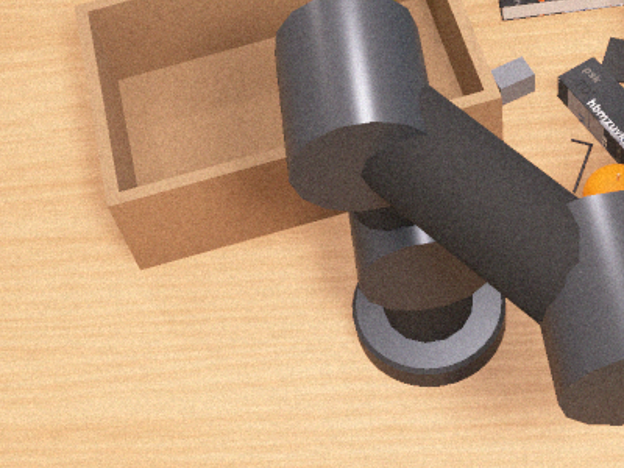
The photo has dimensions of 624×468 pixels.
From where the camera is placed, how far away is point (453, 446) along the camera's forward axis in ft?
3.737

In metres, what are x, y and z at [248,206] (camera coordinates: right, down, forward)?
(-0.061, -0.027, 1.232)

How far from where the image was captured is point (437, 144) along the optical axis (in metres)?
0.850

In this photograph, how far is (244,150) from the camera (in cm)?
133.5

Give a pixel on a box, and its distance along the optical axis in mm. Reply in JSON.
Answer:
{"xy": [620, 122], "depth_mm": 1246}

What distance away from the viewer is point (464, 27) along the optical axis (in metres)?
1.228

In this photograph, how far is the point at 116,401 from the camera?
1.210 m

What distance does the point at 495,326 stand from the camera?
1.154 metres

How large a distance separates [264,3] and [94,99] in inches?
9.01

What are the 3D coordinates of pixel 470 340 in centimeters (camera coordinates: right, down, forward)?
(14.2, 9.6, 115.0)

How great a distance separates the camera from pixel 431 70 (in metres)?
1.353

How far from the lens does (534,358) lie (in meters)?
1.171

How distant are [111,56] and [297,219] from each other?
0.290 meters
